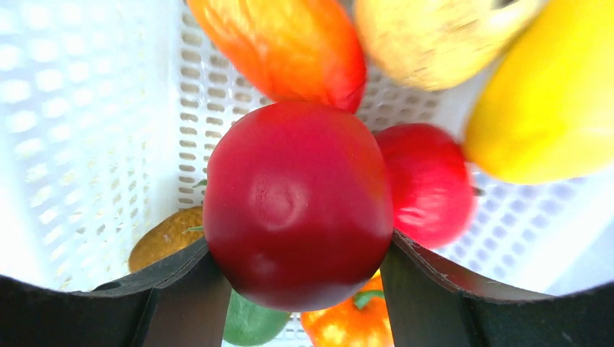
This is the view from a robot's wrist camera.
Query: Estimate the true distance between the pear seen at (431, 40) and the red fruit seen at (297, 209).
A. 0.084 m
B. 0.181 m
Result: A
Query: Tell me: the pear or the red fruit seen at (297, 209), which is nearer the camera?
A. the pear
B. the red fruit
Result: B
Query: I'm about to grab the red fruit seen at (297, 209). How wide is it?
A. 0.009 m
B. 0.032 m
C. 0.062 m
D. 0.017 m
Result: C
